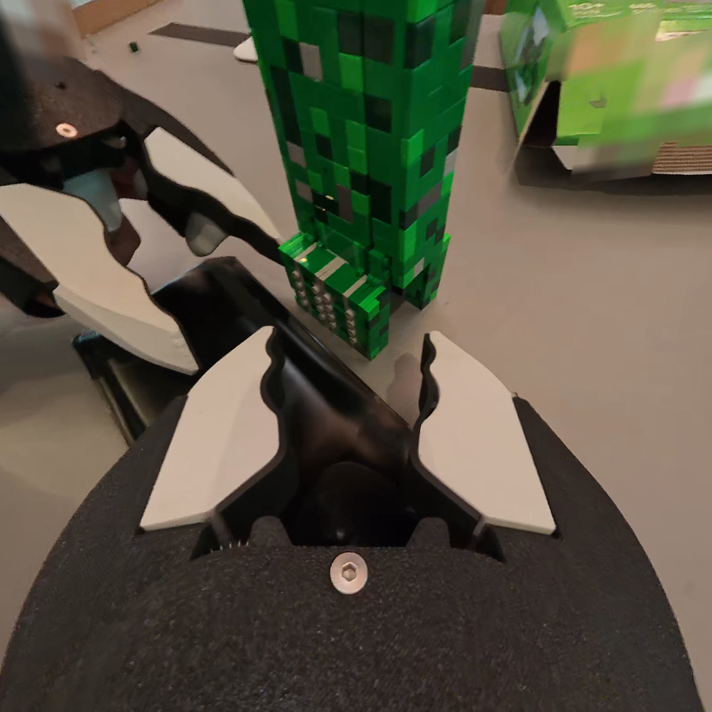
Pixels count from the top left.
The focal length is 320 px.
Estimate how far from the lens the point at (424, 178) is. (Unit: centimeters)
approx. 11.0 cm

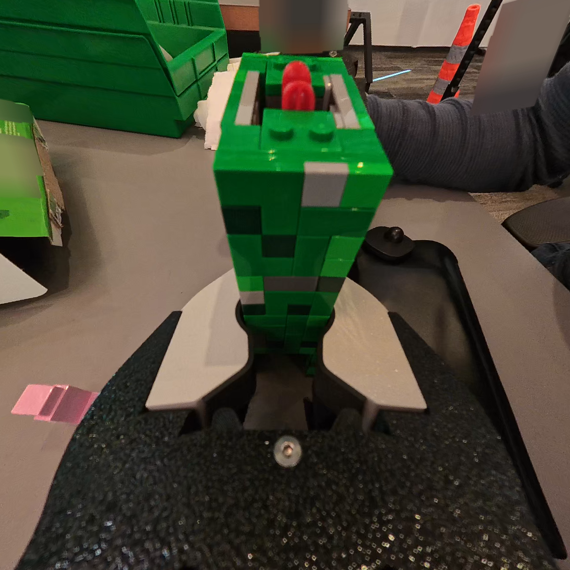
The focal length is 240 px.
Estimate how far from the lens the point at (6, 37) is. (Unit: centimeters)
approx. 25.9 cm

